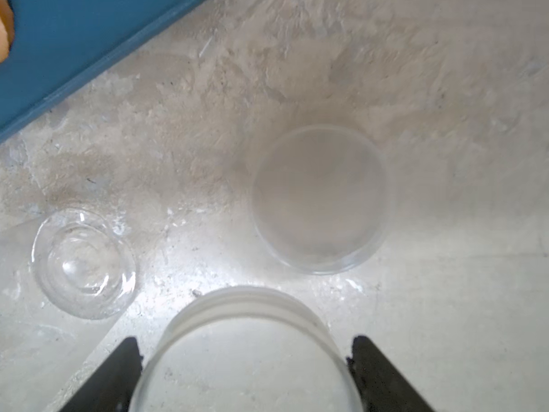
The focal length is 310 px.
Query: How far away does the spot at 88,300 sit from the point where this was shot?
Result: Approximately 6.5 in
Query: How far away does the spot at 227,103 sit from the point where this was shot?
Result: Approximately 5.5 in
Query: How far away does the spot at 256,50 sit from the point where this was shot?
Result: Approximately 5.2 in
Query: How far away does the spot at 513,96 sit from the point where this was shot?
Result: Approximately 5.4 in
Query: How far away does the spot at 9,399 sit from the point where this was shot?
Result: Approximately 7.2 in
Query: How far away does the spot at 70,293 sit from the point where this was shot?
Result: Approximately 6.4 in
